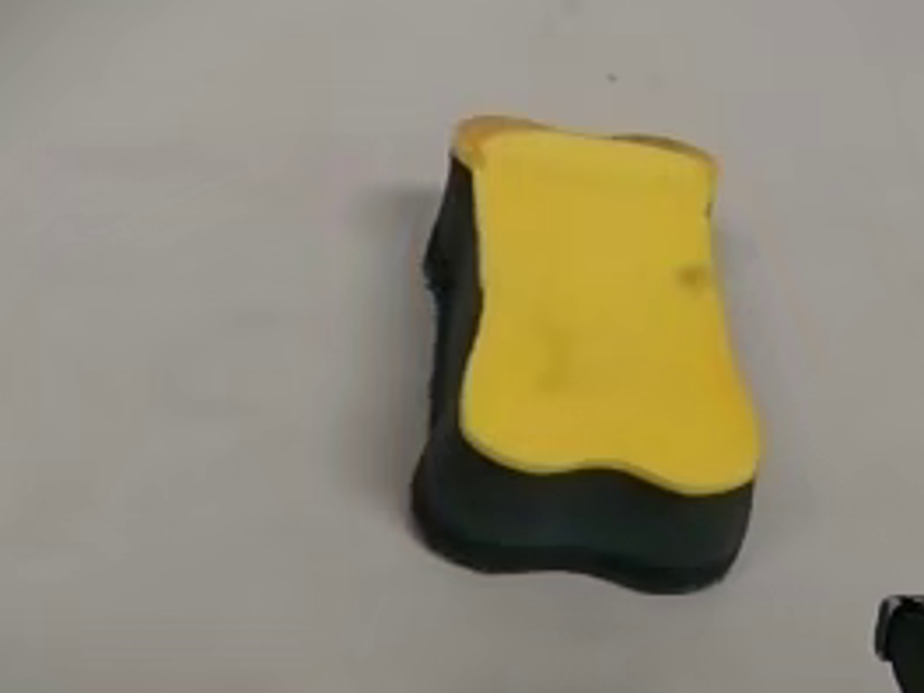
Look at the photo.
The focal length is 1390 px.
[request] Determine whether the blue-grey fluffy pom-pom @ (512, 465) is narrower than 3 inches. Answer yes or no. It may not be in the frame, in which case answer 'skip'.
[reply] skip
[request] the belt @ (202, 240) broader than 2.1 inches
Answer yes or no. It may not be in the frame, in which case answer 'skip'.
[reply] skip
